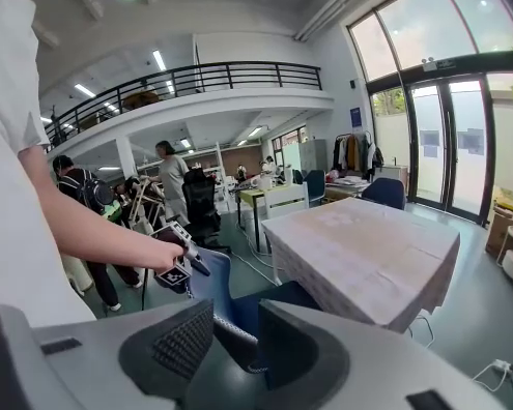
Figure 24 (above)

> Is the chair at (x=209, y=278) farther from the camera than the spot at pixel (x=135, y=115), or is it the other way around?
The spot at pixel (x=135, y=115)
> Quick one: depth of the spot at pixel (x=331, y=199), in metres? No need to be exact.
Approximately 3.3 m
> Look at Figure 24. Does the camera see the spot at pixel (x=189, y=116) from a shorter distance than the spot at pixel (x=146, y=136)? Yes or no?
Yes
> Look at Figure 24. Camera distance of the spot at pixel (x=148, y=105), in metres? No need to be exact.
Approximately 2.6 m
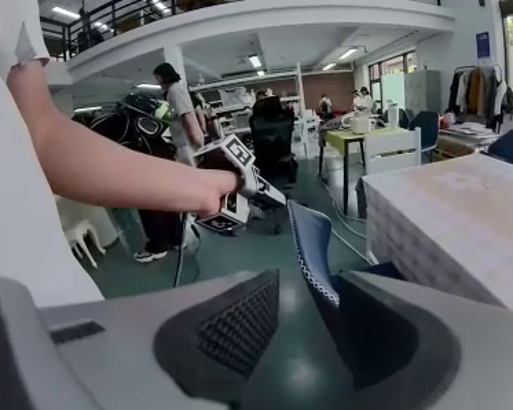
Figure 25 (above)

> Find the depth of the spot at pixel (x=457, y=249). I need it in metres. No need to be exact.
Approximately 0.3 m
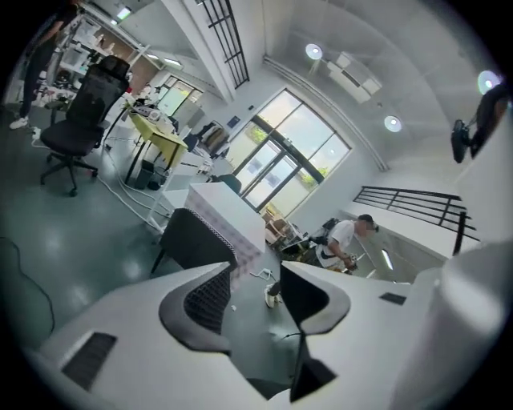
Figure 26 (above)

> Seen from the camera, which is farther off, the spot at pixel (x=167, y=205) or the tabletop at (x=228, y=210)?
The spot at pixel (x=167, y=205)
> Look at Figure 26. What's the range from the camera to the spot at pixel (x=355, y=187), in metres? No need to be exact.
Approximately 3.7 m
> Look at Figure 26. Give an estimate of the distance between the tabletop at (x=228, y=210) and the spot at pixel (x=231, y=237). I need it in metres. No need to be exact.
Approximately 0.2 m
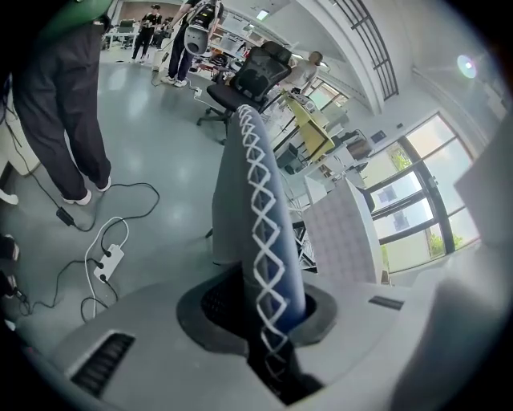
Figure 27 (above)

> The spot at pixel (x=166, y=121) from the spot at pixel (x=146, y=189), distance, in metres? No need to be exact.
Approximately 0.8 m
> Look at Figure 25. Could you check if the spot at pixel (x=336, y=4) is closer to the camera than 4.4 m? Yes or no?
Yes
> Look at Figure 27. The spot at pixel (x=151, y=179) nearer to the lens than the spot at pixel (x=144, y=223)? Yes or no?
No
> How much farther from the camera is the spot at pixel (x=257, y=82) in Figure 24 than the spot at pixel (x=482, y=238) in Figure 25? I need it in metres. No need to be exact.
3.1 m
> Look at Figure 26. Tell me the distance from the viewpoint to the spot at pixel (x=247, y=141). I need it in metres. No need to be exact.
Approximately 4.1 m
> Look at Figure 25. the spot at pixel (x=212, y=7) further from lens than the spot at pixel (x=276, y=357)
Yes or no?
Yes
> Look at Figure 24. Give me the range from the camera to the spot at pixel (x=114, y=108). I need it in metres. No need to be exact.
Approximately 2.7 m
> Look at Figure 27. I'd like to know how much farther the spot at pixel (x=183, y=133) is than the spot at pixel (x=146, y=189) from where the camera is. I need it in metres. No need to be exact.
Approximately 0.3 m
